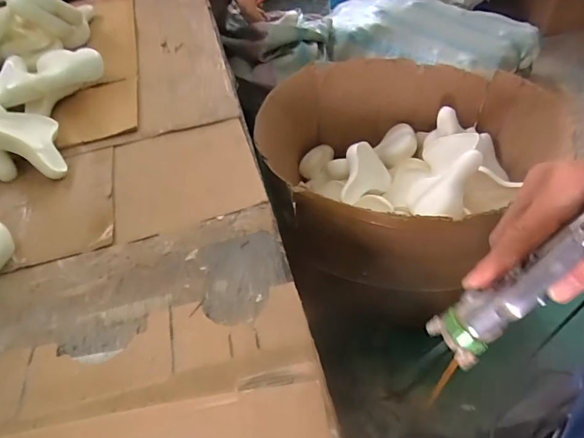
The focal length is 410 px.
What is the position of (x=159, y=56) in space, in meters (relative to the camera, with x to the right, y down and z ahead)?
(-0.500, -0.611, 1.544)

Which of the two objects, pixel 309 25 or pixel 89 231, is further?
pixel 309 25

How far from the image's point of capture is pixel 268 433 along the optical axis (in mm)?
569

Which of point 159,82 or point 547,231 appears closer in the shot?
point 547,231

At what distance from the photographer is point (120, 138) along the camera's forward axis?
1175 mm

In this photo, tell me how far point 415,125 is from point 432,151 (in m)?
0.274

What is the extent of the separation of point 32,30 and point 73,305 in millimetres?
1275

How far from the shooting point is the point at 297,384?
2.017ft

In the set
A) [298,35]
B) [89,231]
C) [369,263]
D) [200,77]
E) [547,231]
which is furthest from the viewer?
[298,35]

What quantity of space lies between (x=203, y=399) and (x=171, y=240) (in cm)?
41.0

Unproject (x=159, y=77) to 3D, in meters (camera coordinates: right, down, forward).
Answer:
(-0.457, -0.489, 1.419)

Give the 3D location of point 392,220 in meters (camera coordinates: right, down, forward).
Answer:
(0.249, 0.005, 1.005)

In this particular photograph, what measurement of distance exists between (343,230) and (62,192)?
732 mm

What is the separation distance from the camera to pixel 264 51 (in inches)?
82.47

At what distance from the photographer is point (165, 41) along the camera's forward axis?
1613 mm

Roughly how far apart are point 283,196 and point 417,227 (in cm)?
42.2

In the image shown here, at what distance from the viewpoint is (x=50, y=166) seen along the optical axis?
3.512 feet

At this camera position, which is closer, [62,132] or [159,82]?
[62,132]

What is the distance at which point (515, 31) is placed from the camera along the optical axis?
2353 mm

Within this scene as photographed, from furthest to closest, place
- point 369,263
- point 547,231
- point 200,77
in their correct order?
point 200,77 > point 369,263 > point 547,231

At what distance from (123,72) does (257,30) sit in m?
0.940

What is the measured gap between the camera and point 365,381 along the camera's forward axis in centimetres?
144.1

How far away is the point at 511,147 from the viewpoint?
1.540 meters
